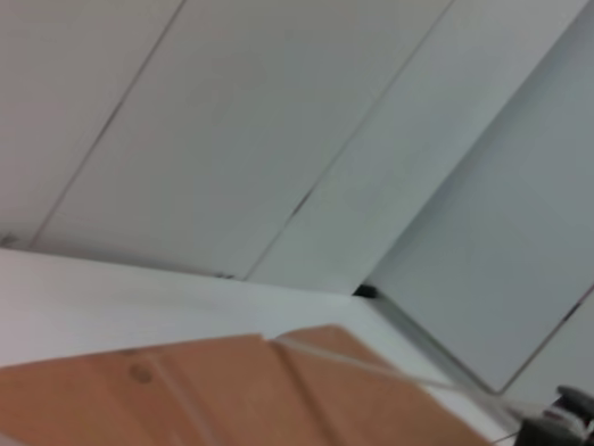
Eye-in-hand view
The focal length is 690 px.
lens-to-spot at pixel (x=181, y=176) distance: 755 millimetres
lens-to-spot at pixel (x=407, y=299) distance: 1201 millimetres
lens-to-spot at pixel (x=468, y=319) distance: 1143 millimetres
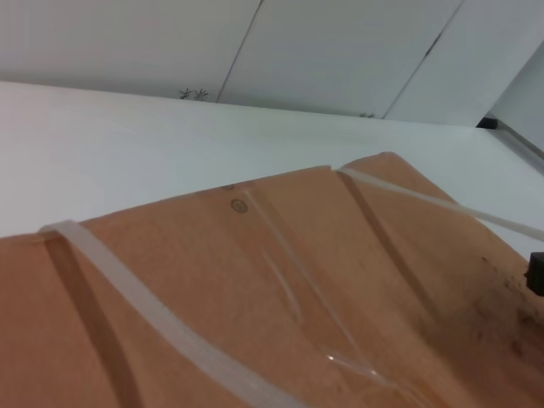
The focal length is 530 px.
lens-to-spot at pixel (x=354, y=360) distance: 381 millimetres
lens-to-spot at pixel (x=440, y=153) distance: 843 millimetres
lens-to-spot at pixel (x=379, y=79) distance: 801 millimetres
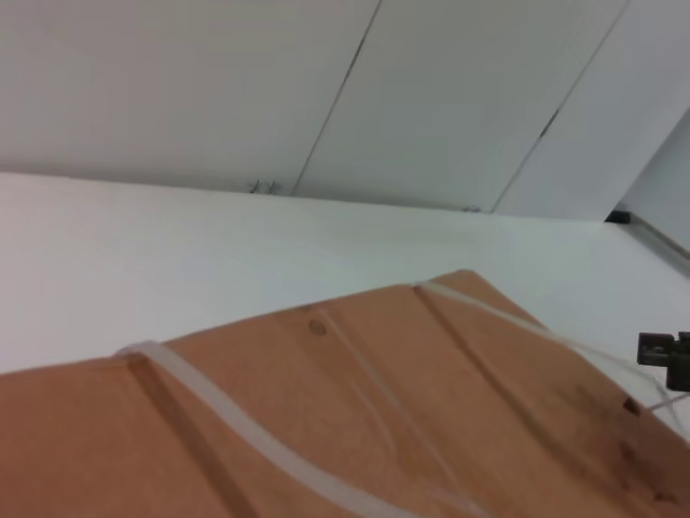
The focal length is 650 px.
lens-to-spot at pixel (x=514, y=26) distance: 707 millimetres
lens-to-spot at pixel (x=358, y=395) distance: 423 millimetres
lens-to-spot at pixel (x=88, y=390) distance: 339 millimetres
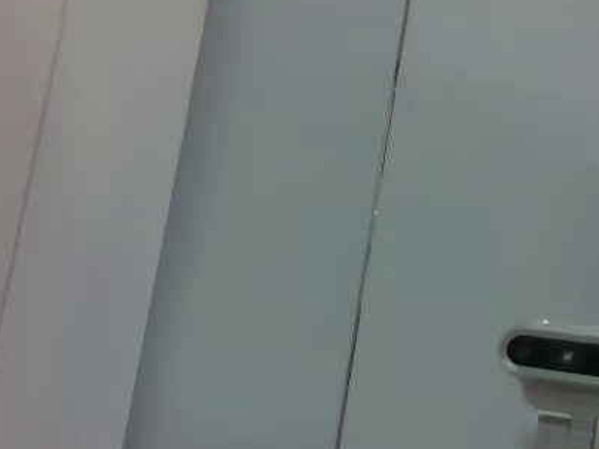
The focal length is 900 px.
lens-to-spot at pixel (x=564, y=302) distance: 1086 millimetres
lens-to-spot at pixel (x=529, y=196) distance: 1114 millimetres
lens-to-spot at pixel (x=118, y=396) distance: 1151 millimetres
